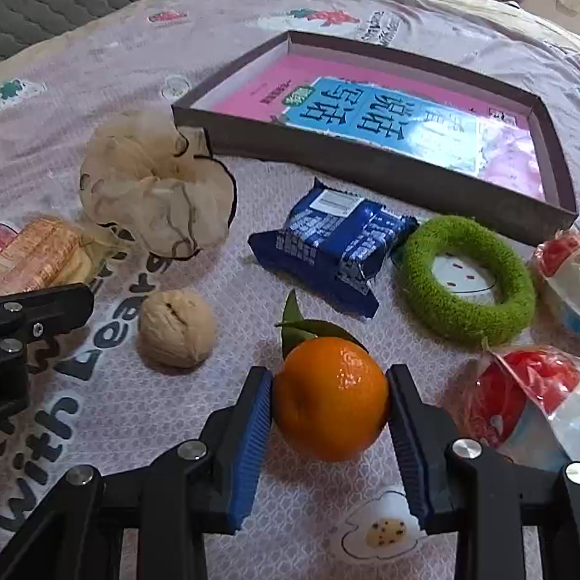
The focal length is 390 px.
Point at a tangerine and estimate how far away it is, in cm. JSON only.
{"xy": [330, 406], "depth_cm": 9.9}
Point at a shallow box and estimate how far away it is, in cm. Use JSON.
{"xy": [378, 171], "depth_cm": 24.0}
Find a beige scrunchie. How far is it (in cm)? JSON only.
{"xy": [156, 190], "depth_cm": 16.6}
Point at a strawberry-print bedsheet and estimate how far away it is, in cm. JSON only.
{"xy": [271, 559], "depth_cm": 10.4}
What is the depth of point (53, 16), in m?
0.484
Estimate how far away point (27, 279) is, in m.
0.115
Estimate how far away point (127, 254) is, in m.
0.193
